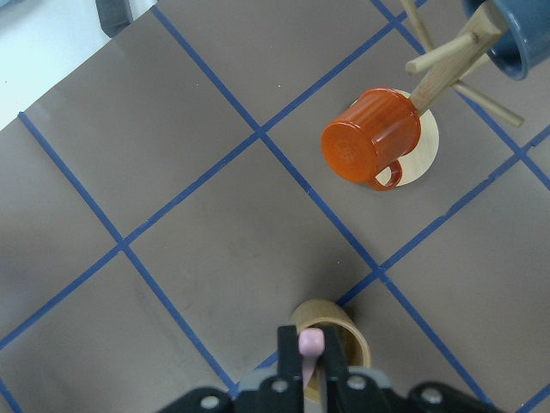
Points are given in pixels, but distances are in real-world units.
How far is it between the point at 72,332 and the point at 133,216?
0.559 ft

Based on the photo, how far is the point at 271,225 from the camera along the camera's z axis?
52.1cm

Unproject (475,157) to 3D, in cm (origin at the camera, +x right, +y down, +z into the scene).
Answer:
(25.6, -6.3, 51.4)

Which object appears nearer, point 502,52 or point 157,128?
point 502,52

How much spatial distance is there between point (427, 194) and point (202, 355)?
0.354 meters

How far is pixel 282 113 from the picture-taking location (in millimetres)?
534

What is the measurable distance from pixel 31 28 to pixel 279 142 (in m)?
0.464

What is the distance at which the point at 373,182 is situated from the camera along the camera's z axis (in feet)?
1.277

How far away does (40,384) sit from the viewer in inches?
20.42

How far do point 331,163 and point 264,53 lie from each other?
0.233m

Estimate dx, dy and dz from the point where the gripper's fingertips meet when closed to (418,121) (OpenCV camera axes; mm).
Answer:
(122, -138, 217)

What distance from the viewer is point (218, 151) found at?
534 mm

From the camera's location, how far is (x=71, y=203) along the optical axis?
1.768 feet

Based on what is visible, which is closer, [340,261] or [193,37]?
[340,261]

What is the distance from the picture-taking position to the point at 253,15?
55.0 cm

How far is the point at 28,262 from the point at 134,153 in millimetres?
203

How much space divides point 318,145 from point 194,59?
20.8 cm

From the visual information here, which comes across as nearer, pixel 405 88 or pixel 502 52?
pixel 502 52

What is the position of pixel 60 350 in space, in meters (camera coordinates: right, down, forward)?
(-0.283, 0.188, 0.521)

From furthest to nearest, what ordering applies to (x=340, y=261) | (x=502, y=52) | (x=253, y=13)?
1. (x=253, y=13)
2. (x=340, y=261)
3. (x=502, y=52)

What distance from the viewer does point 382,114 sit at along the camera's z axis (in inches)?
14.27

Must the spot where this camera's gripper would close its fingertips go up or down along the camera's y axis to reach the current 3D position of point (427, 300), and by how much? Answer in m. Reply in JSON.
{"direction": "down", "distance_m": 0.060}

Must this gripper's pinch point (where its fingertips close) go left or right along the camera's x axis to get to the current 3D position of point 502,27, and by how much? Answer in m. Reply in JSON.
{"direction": "right", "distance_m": 0.123}

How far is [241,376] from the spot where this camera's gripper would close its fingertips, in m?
0.384

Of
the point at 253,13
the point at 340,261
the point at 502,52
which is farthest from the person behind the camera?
the point at 253,13

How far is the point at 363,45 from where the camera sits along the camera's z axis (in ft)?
1.763

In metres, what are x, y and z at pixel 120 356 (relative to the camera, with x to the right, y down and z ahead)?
(-0.202, 0.194, 0.516)
